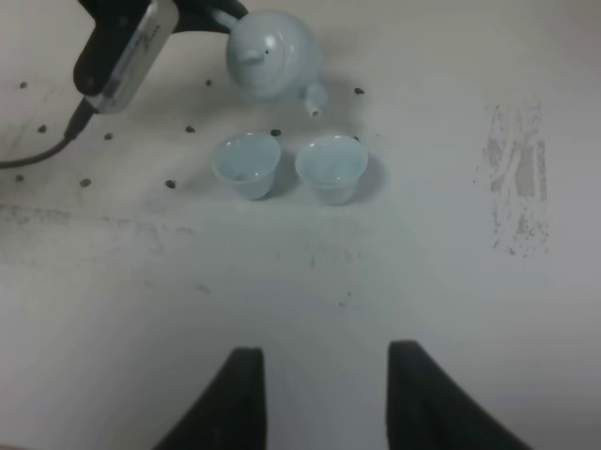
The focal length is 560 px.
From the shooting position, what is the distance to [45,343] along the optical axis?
43.0 cm

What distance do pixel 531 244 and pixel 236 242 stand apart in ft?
0.747

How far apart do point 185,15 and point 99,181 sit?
7.13 inches

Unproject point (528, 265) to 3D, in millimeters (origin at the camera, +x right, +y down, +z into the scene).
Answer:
(166, 27, 412)

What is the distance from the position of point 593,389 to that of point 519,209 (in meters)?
0.374

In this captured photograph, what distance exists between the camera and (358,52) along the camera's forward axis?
1.972 feet

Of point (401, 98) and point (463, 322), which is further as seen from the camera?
point (401, 98)

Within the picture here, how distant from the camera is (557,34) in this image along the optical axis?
571 millimetres

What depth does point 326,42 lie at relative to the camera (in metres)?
0.620

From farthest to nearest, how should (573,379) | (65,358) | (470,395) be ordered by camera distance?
1. (65,358)
2. (470,395)
3. (573,379)

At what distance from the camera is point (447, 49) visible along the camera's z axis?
583 mm

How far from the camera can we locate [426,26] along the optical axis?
612mm

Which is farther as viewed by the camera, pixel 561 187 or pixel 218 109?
pixel 218 109

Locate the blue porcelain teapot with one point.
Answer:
[273,55]

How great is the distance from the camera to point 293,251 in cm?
45.0

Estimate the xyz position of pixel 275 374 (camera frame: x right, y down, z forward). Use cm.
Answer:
(-1.6, 9.9, 38.6)

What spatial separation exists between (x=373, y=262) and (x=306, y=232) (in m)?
0.062

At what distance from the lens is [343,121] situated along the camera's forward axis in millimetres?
538
